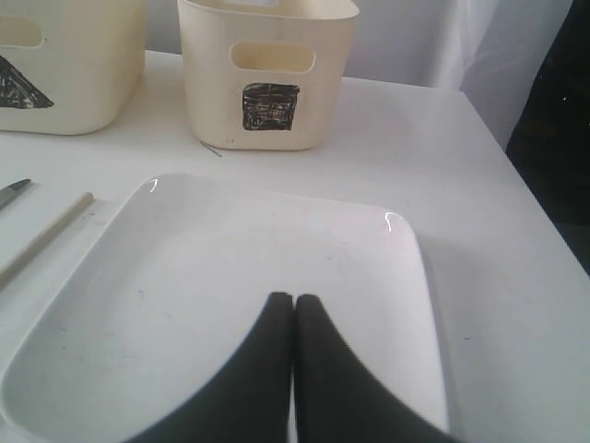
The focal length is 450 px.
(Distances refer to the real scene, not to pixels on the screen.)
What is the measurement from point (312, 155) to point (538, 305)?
10.55 inches

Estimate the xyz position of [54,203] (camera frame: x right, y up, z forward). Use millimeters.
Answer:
(-206, 0, 396)

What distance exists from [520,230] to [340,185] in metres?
0.17

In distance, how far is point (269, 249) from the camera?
37.0cm

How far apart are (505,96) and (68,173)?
686 millimetres

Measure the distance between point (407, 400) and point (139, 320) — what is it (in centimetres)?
17.5

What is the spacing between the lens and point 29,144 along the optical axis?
1.547 feet

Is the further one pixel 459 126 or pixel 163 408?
pixel 459 126

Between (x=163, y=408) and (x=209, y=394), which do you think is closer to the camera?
(x=209, y=394)

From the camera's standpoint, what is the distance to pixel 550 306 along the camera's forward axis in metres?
0.35

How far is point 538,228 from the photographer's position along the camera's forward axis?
0.44m

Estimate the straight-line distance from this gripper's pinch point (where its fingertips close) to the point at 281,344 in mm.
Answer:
32

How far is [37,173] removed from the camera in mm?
431

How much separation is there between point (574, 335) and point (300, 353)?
12.53 inches

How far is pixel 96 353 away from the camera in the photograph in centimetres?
27.8

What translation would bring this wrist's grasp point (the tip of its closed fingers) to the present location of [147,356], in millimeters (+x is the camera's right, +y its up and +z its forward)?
(-89, -62, 159)

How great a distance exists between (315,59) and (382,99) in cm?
27.3

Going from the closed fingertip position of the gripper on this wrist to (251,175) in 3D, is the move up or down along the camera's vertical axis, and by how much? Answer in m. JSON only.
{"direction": "up", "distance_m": 0.060}

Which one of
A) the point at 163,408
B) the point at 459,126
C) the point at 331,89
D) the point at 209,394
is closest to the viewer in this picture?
the point at 209,394

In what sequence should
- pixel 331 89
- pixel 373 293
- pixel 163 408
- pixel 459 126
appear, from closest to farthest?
pixel 163 408, pixel 373 293, pixel 331 89, pixel 459 126

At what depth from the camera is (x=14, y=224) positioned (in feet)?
1.21

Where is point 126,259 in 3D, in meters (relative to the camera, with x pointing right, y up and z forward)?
(-0.125, -0.042, 0.341)

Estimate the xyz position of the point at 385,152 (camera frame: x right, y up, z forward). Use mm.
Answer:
(109, 59, 537)

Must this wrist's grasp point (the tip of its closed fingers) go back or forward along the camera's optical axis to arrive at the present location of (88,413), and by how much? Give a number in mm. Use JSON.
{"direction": "forward", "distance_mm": 128}

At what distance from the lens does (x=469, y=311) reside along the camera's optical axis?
339 mm

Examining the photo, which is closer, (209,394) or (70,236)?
(209,394)

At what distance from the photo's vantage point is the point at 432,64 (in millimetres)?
779
